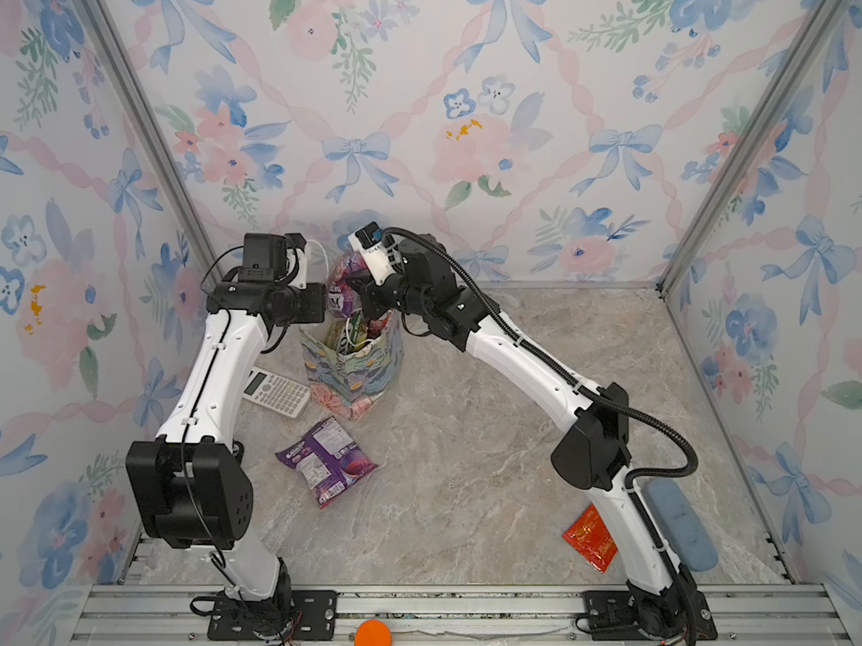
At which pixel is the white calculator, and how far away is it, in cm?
(287, 396), 99.8 cm
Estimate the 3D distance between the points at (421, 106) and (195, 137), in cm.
46.7
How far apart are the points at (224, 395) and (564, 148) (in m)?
0.850
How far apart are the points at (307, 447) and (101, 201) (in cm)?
57.1
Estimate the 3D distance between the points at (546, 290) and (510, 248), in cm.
15.3
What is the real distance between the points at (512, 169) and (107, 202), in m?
0.792
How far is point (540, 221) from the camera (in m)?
1.123
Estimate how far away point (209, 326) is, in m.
0.555
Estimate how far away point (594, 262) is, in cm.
122.4
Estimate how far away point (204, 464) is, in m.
0.439
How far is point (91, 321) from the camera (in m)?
0.766
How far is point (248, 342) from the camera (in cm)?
54.6
